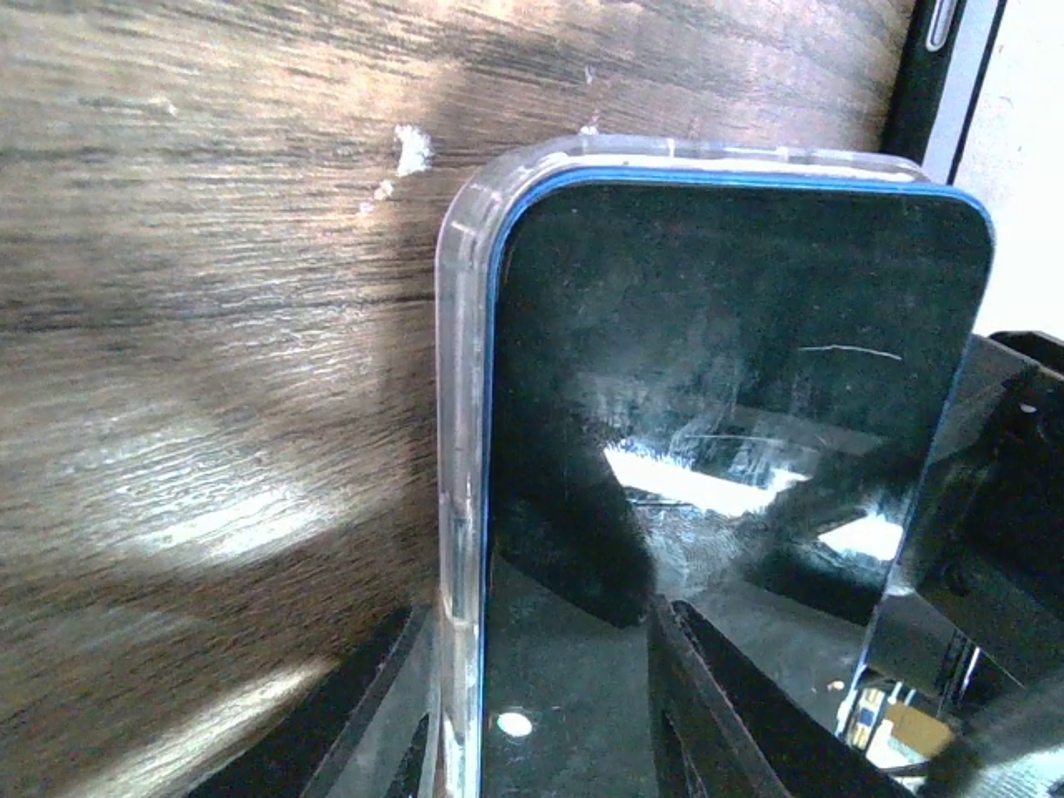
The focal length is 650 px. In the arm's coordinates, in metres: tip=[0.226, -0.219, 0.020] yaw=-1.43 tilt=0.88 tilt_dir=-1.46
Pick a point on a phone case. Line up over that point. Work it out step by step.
Phone case: at (453, 501)
Going straight down, the gripper lands at: (539, 639)
Error right in the picture ≈ -0.005 m
Error up in the picture ≈ 0.023 m
Picture right, in the arm's axes = (cos(yaw), sin(yaw)) = (cos(-1.43), sin(-1.43)) = (0.140, -0.990)
Picture up, in the arm's axes = (-sin(yaw), cos(yaw)) = (0.990, 0.140)
Move = error right · picture right + error up · picture up = -0.005 · (0.140, -0.990) + 0.023 · (0.990, 0.140) = (0.022, 0.008) m
Goal = tip + move = (0.226, -0.219) + (0.022, 0.008) = (0.248, -0.211) m
Distance to move = √(0.022² + 0.008²) = 0.023 m
Lined up before moving (within 0.02 m)? 0.023 ≥ 0.02, so no
